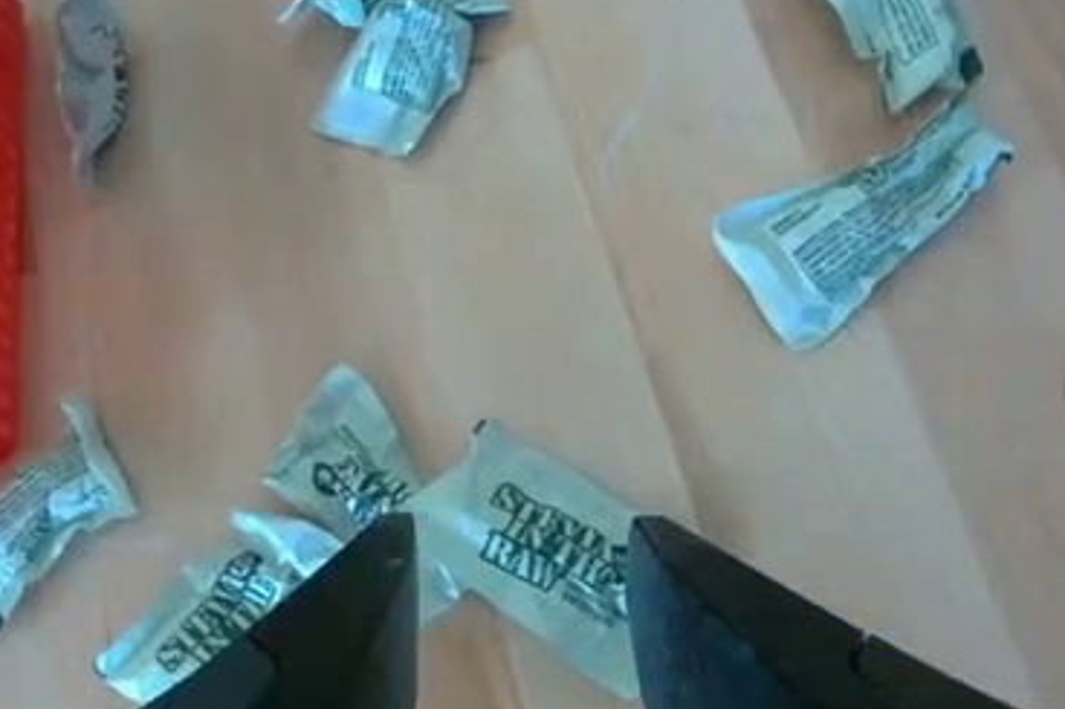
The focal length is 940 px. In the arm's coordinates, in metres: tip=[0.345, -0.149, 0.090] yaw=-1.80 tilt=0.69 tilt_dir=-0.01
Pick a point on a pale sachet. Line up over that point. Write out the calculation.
Pale sachet: at (525, 528)
Going straight down, the gripper lands at: (561, 614)
Gap right in the image ≈ -0.006 m
Gap up in the image ≈ 0.016 m
Image right, in the arm's axes = (cos(yaw), sin(yaw)) = (cos(-1.80), sin(-1.80)) = (-0.227, -0.974)
Image up, in the arm's axes = (-sin(yaw), cos(yaw)) = (0.974, -0.227)
Move = gap right × image right + gap up × image up = -0.006 × (-0.227, -0.974) + 0.016 × (0.974, -0.227) = (0.017, 0.002) m
New position = tip + move = (0.345, -0.149) + (0.017, 0.002) = (0.362, -0.147) m
Distance to move = √(0.017² + 0.002²) = 0.017 m
Lined up before moving (within 0.02 m)? 0.017 < 0.02, so yes
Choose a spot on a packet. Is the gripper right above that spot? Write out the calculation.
Packet: at (814, 241)
Going straight down, the gripper lands at: (561, 614)
Gap right in the image ≈ 0.053 m
Gap up in the image ≈ 0.069 m
Image right, in the arm's axes = (cos(yaw), sin(yaw)) = (cos(-1.80), sin(-1.80)) = (-0.227, -0.974)
Image up, in the arm's axes = (-sin(yaw), cos(yaw)) = (0.974, -0.227)
Move = gap right × image right + gap up × image up = 0.053 × (-0.227, -0.974) + 0.069 × (0.974, -0.227) = (0.055, -0.067) m
New position = tip + move = (0.345, -0.149) + (0.055, -0.067) = (0.400, -0.216) m
Distance to move = √(0.055² + (-0.067)²) = 0.087 m
Lined up (within 0.02 m)? 0.087 ≥ 0.02, so no
